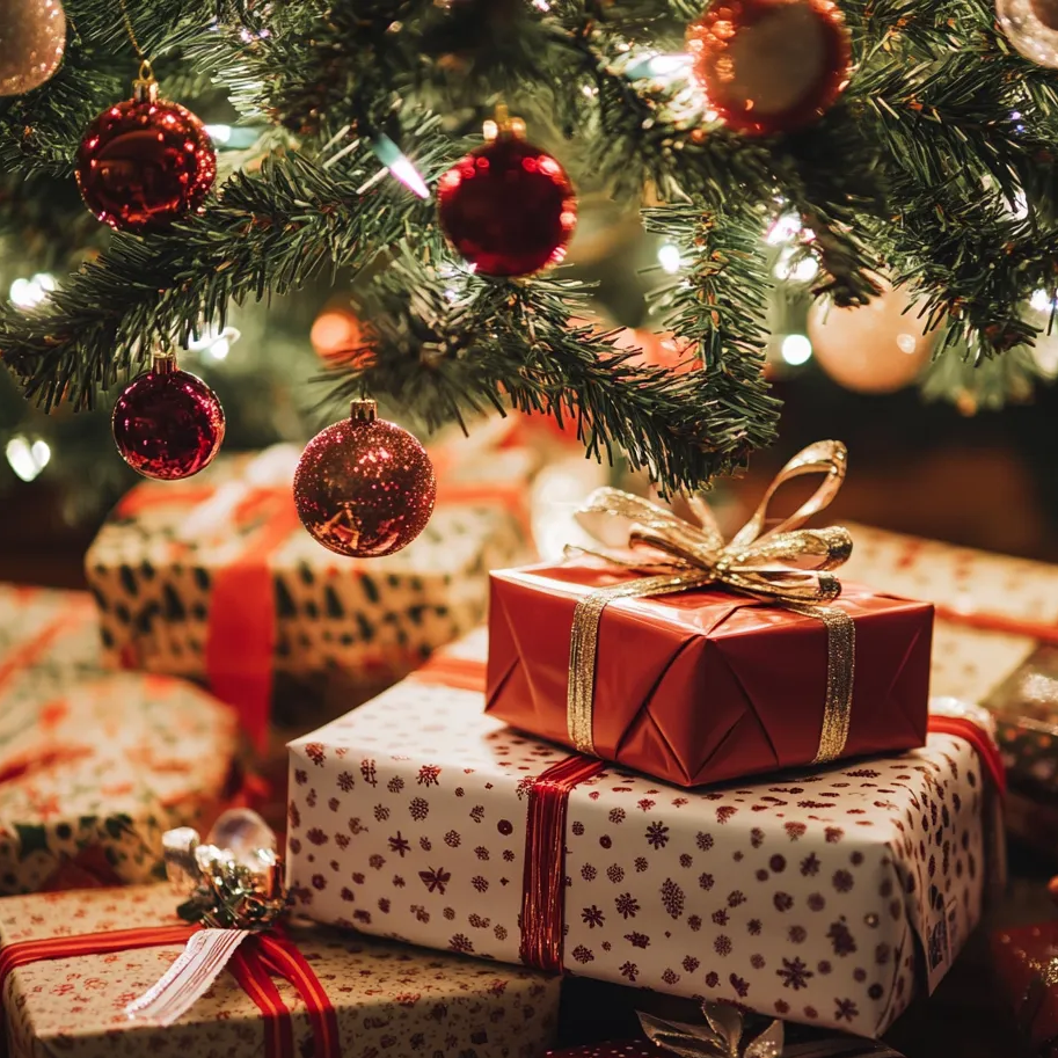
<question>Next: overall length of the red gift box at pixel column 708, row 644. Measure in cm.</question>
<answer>19.1</answer>
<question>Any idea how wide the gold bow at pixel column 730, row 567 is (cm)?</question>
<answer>12.4</answer>
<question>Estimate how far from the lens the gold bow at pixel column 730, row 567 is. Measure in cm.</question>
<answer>89.7</answer>
